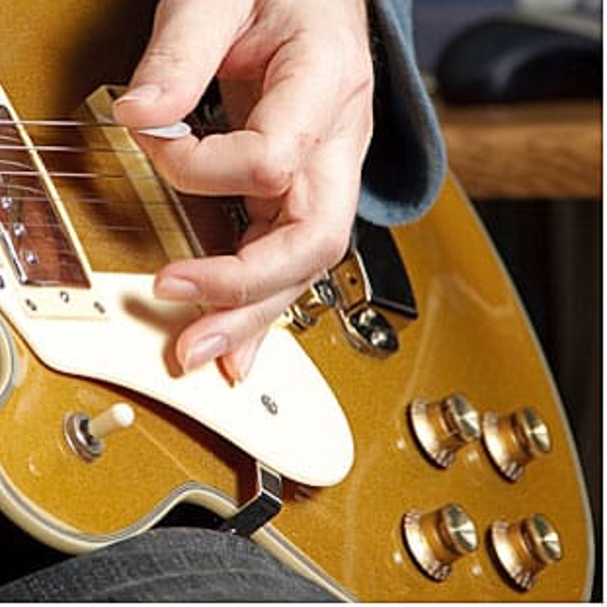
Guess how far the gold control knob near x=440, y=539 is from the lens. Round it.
The camera is separated from the gold control knob near x=440, y=539 by 34 in.
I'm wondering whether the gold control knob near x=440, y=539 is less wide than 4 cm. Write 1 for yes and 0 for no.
1
